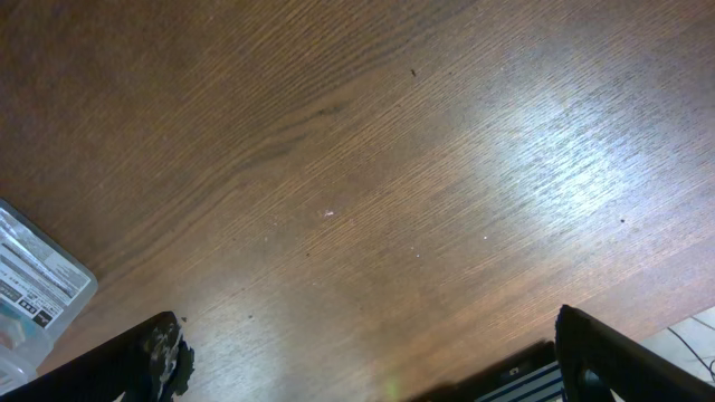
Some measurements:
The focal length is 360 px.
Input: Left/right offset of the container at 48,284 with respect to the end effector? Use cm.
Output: 22.8 cm left or so.
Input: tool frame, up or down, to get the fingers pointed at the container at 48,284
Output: Move the gripper down.
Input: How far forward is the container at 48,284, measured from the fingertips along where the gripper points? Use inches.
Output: Still 5.6 in.
